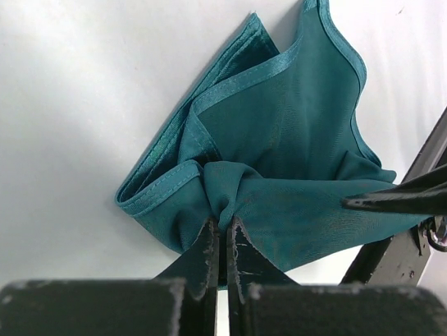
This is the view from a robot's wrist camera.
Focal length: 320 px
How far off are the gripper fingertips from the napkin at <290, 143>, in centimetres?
around 8 cm
